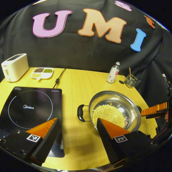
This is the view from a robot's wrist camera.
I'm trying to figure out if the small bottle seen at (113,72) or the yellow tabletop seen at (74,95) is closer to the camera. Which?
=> yellow tabletop
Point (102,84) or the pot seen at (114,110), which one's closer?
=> pot seen at (114,110)
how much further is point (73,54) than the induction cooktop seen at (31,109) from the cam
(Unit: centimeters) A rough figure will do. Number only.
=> 30
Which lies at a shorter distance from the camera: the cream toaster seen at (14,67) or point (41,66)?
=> cream toaster seen at (14,67)
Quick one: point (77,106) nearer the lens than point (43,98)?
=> No.
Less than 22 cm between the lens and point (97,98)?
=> No.
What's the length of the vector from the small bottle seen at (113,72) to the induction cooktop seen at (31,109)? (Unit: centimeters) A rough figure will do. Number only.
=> 52
